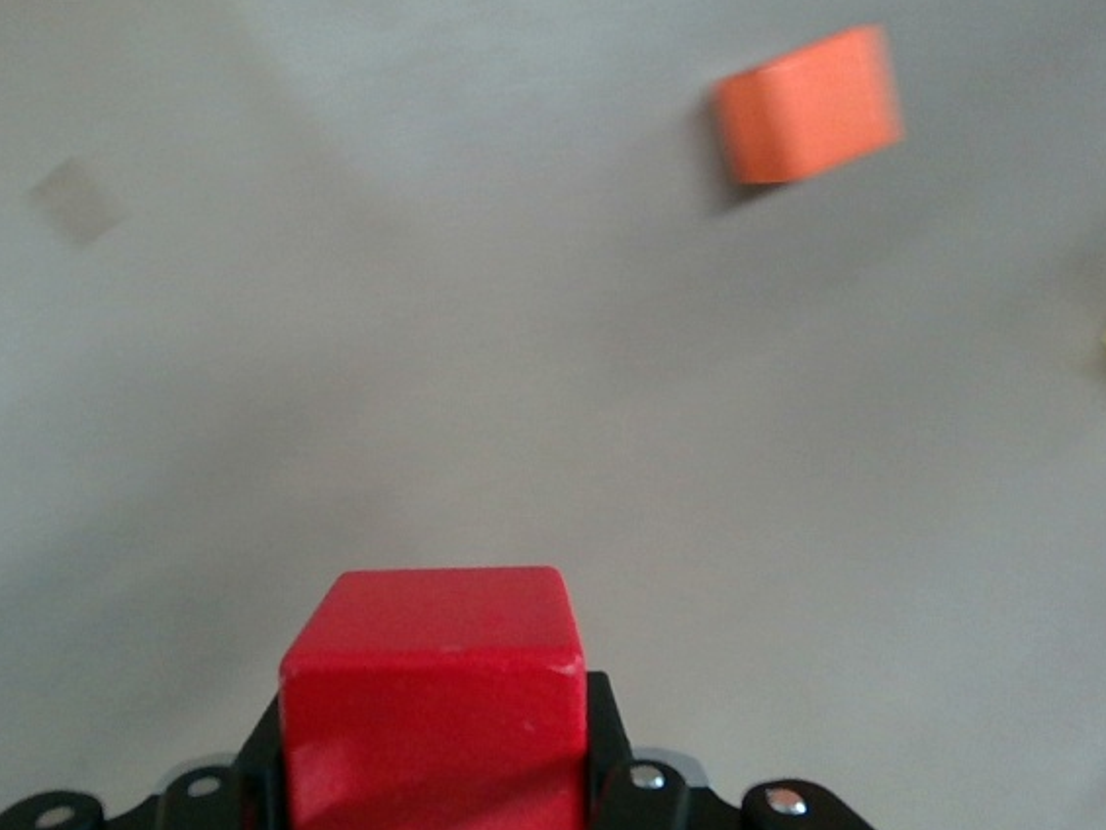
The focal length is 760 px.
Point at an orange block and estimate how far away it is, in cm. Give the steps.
Position in the image: (807, 106)
Endpoints: (789, 54), (833, 165)
Apparent size = sqrt((833 - 789)^2 + (165 - 54)^2) = 119 px
True size: about 5.0 cm
Depth = focal length * true size / apparent size = 760 * 5.0 / 119 = 31.9 cm
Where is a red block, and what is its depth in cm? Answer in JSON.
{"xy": [431, 719], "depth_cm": 12.1}
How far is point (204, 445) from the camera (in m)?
0.35
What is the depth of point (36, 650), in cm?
35.6
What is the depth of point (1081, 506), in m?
0.47
